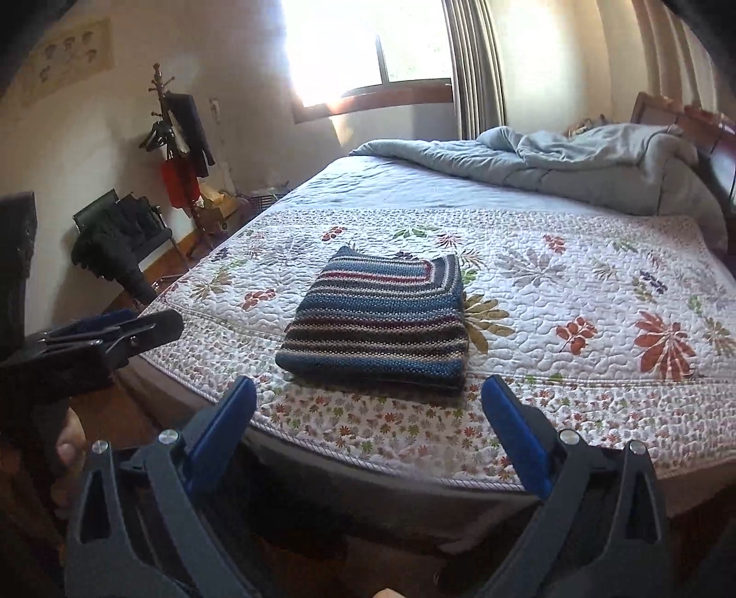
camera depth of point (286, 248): 0.8 m.
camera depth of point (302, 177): 2.4 m.
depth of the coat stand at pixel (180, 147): 1.5 m.
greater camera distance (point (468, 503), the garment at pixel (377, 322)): The garment at pixel (377, 322).
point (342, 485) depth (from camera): 0.3 m.
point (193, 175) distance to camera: 1.8 m.
